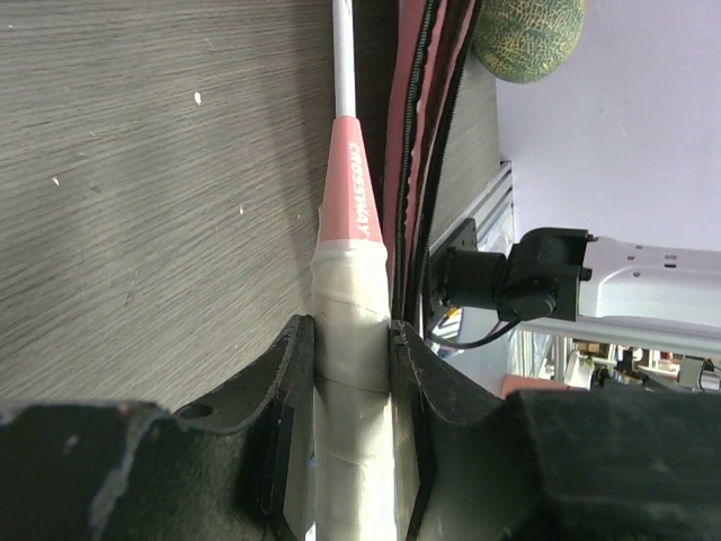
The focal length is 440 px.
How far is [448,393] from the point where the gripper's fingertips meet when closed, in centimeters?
7.0

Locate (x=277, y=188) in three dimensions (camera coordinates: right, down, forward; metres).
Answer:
(-0.052, -0.052, 0.273)

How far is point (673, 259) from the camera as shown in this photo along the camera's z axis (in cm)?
37.3

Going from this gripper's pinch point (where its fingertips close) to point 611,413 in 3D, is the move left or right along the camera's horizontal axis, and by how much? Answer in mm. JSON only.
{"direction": "right", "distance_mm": 23}

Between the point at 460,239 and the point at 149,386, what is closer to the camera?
the point at 149,386

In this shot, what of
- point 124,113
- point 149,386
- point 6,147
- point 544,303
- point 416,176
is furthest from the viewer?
point 544,303

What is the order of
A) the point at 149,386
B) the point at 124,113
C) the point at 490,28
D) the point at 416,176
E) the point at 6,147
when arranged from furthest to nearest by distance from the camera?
the point at 490,28, the point at 416,176, the point at 149,386, the point at 124,113, the point at 6,147

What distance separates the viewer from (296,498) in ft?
0.307

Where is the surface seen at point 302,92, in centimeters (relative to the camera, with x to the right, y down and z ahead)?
(-3.8, -11.6, 28.5)

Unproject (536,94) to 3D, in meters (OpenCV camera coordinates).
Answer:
(0.255, -0.260, 0.639)

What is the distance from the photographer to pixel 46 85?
0.538ft

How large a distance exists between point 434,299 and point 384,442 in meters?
0.353

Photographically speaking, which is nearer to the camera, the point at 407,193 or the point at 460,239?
the point at 407,193

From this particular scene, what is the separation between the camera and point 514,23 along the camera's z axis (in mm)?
456

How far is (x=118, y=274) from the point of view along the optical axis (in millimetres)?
194

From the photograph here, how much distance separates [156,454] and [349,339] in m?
0.093

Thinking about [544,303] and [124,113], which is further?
[544,303]

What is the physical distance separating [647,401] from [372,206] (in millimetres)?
113

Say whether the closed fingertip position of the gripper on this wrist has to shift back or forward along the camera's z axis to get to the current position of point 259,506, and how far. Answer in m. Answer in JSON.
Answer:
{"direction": "back", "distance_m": 0.083}

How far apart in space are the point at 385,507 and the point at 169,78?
0.203 meters

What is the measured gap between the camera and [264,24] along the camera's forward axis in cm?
25.2

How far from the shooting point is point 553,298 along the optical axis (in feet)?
1.333

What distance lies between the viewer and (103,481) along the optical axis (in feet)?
0.101

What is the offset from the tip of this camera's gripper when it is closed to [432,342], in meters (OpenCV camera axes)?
(0.081, 0.058, 0.339)

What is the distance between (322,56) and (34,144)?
0.194 m

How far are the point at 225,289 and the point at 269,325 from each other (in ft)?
0.144

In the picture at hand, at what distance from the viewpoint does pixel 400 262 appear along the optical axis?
0.265 meters
